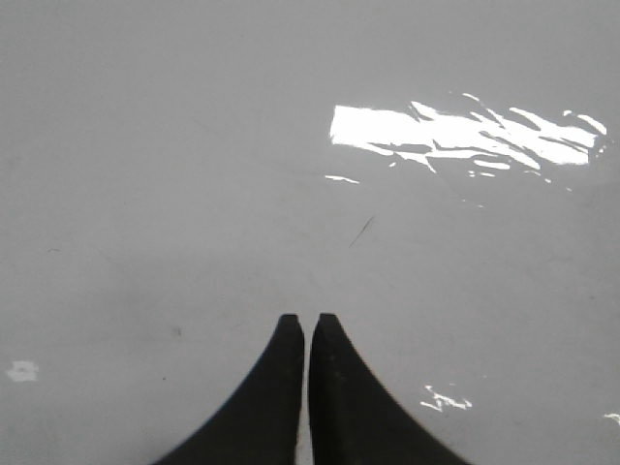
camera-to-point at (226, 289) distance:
202mm
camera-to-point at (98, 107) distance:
219mm
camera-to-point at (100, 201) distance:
208mm
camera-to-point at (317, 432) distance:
93mm
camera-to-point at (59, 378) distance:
188mm
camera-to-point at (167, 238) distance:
206mm
